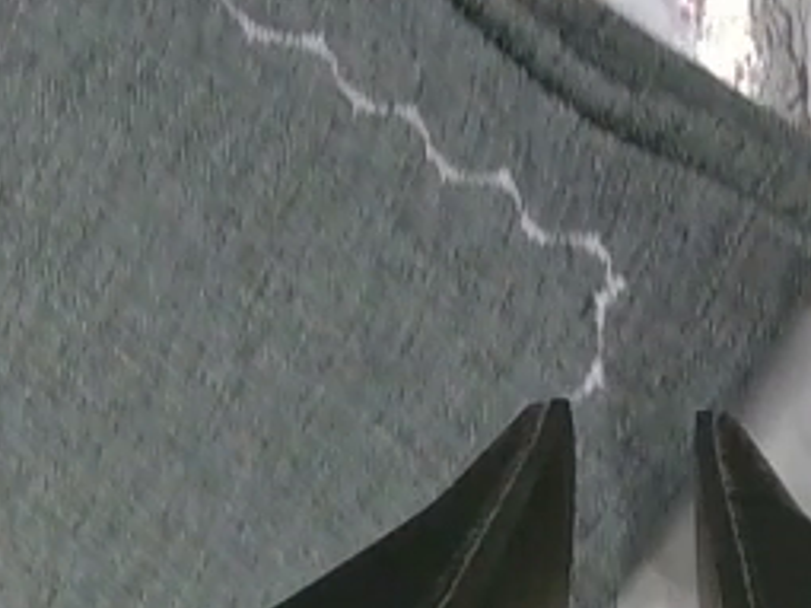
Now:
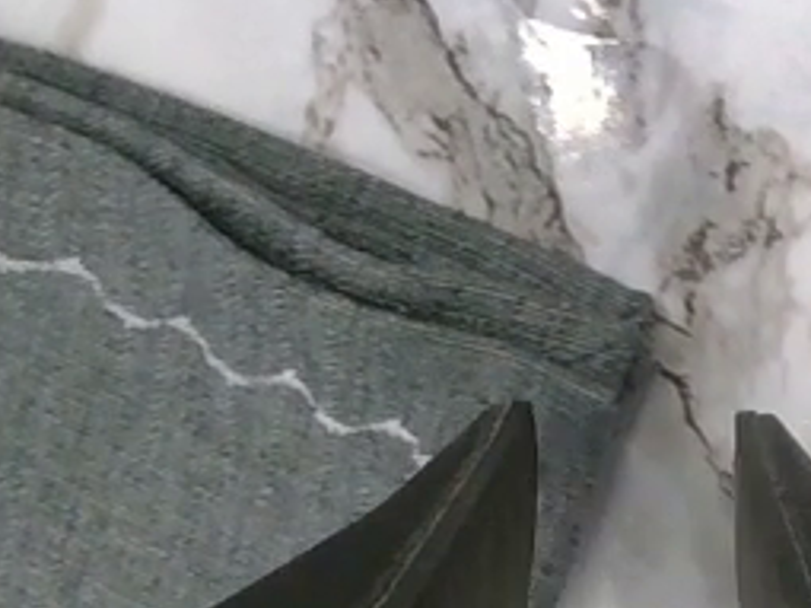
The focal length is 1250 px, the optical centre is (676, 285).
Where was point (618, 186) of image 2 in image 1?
out of view
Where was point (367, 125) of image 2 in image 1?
out of view
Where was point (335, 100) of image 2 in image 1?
out of view
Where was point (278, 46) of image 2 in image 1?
out of view
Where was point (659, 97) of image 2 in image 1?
out of view
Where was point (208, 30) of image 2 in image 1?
out of view
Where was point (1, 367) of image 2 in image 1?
[241, 135]
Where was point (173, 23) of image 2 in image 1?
out of view
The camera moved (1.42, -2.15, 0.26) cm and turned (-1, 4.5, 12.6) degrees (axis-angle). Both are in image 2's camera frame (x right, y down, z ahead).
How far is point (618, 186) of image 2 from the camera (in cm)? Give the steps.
Same point in image 1: out of view, so can't triangulate
Depth ~ 17.4 cm
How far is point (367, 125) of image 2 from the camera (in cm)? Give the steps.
Same point in image 1: out of view, so can't triangulate
Depth ~ 17.9 cm
